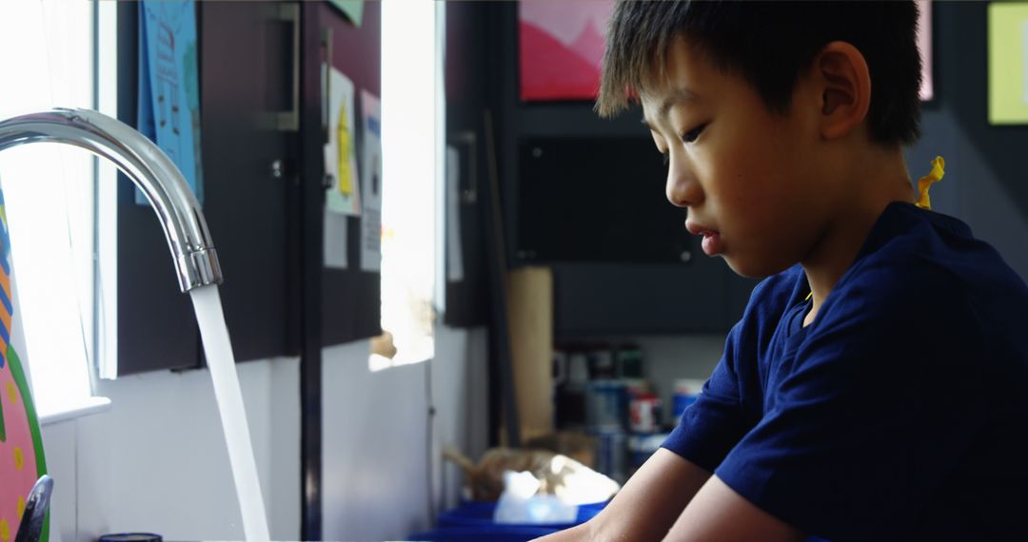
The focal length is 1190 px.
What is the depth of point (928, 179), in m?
0.829
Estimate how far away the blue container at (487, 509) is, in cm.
273.8
